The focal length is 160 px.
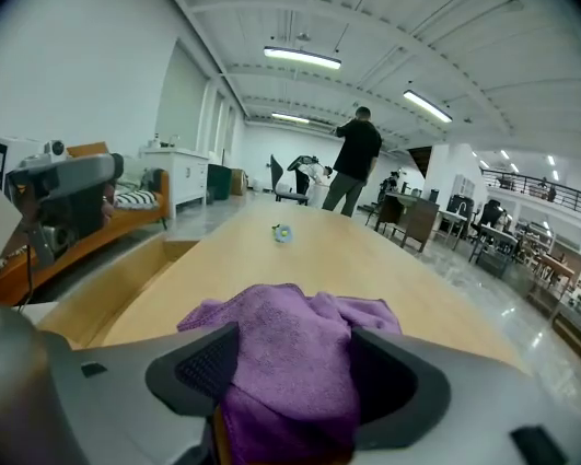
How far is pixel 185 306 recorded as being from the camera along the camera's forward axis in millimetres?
135

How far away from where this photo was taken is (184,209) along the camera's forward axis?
7.219 ft

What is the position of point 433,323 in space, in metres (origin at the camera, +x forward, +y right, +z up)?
(0.159, 0.192, -0.118)

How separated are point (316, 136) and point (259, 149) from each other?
2.025m

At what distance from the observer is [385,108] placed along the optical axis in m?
3.024

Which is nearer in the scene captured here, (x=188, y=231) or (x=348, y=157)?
(x=188, y=231)

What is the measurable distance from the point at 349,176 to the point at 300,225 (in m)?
1.586

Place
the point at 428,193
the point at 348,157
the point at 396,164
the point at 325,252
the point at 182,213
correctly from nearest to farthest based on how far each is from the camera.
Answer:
the point at 325,252, the point at 348,157, the point at 182,213, the point at 428,193, the point at 396,164

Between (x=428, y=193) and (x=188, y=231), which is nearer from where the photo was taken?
(x=188, y=231)

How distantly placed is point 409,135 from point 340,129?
13.811ft

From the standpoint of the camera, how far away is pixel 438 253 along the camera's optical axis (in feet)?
7.413

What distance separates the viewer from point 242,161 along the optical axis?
5.481 meters

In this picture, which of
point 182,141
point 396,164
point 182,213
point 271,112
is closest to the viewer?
point 182,213

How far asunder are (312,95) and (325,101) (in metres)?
0.392

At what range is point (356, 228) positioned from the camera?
63.2 centimetres

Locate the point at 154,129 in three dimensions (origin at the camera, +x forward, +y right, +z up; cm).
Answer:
(171.4, -185.6, 144.8)

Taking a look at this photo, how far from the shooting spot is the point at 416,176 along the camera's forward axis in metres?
5.145

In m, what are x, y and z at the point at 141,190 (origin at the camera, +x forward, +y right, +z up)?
(1.050, -1.186, 0.351)

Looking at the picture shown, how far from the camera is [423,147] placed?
407.1 cm

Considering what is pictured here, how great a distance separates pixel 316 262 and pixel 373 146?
1935mm

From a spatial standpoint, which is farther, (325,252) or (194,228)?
(194,228)

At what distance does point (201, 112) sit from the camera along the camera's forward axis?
9.218ft

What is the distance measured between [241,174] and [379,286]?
14.782 ft
